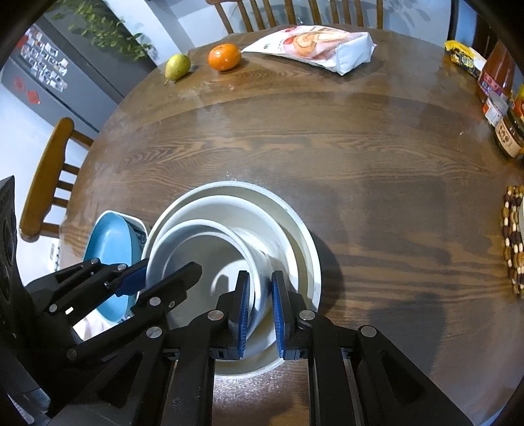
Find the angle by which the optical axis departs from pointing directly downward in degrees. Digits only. 25
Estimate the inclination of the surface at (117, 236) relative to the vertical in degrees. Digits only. 83
